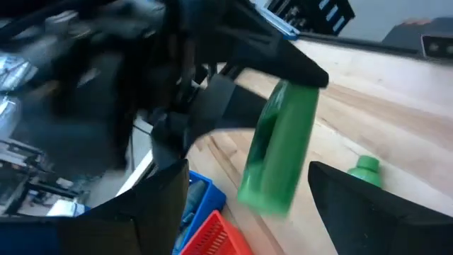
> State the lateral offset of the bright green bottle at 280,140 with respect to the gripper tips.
Right 0.017m
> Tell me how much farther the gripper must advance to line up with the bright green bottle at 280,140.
0.015m
